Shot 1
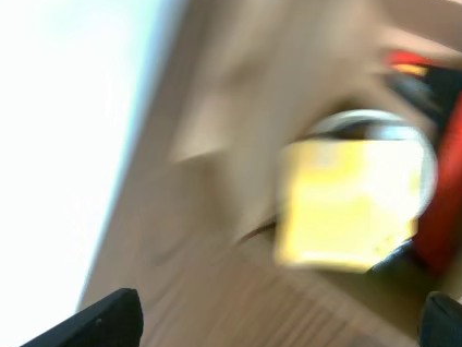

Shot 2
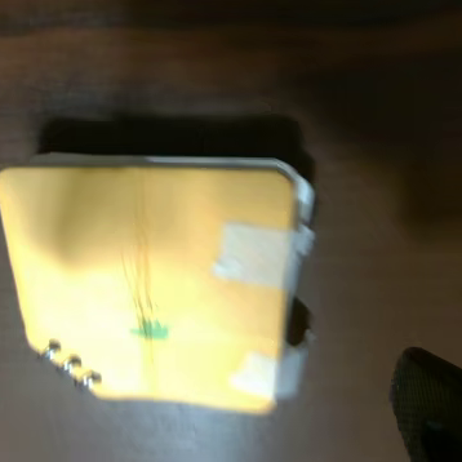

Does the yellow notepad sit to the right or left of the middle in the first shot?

right

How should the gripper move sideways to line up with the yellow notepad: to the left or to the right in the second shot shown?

left

